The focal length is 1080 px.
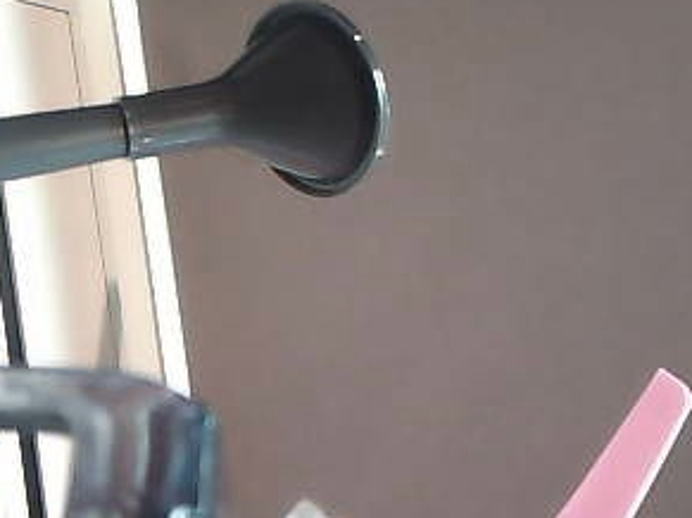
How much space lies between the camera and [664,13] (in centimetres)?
49.8

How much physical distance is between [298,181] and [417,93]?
10.40 inches

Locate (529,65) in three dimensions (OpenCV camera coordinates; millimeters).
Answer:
(90, -95, 526)

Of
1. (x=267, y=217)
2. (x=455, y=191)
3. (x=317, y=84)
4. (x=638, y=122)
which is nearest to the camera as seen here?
(x=317, y=84)

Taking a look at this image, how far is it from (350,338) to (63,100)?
0.20 metres

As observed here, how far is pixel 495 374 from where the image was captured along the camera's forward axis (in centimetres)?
55.0

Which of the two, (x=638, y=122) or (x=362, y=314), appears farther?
(x=362, y=314)

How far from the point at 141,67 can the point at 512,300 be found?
0.25 meters

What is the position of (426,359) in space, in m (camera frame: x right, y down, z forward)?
(0.042, 0.052, 0.564)

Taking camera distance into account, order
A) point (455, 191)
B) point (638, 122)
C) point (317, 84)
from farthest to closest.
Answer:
point (455, 191) > point (638, 122) > point (317, 84)

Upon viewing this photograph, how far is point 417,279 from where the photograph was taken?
562mm

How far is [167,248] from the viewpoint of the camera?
0.62 meters

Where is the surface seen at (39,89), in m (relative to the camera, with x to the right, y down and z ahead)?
(-0.156, -0.086, 0.544)

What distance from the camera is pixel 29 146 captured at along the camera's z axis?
10.16 inches

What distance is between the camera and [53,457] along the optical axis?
523mm

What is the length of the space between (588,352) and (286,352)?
0.16 m

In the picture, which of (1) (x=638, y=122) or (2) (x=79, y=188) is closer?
(1) (x=638, y=122)

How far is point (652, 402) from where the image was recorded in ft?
1.26

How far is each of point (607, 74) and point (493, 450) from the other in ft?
0.64

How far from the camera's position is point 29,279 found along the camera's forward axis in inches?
20.51

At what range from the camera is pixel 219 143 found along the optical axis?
28.0 cm

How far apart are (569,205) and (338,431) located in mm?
175

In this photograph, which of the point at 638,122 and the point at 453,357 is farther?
the point at 453,357
